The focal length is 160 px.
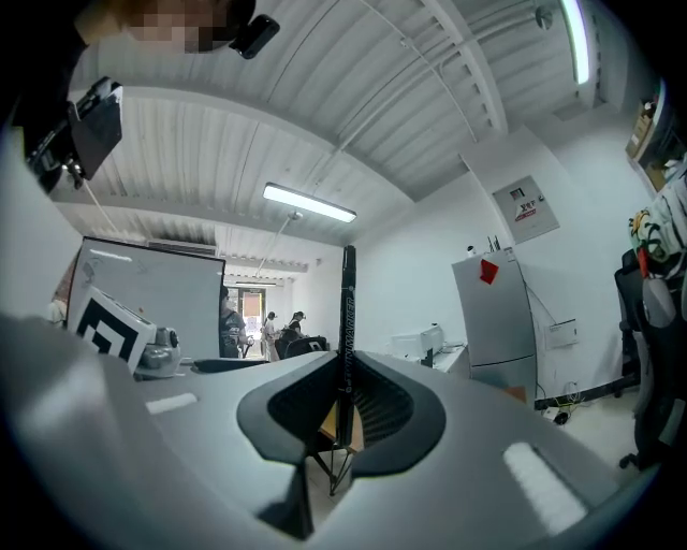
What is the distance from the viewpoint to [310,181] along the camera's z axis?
182.4cm

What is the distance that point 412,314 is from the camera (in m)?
2.012

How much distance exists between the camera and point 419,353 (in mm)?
1125

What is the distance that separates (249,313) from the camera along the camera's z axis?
13.285ft

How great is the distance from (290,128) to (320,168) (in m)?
0.668

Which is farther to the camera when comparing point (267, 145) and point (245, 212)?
point (245, 212)

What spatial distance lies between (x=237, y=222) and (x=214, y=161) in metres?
1.001

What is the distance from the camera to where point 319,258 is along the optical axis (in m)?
4.144

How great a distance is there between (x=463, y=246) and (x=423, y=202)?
2.790 feet

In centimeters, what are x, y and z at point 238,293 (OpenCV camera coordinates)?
(-304.6, 58.0, 400.9)

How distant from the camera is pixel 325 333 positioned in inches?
140.55

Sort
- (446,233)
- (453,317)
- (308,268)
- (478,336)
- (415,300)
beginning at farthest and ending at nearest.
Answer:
(308,268) → (415,300) → (446,233) → (453,317) → (478,336)

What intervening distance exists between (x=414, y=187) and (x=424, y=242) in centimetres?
83.9

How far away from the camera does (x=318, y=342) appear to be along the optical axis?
1006mm

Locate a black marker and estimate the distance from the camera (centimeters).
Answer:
(346, 322), 10.4 centimeters

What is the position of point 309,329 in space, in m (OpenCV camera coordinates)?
(-1.030, 1.523, 4.187)

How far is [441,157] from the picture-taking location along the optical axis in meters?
1.563

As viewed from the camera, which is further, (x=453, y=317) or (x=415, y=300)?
(x=415, y=300)
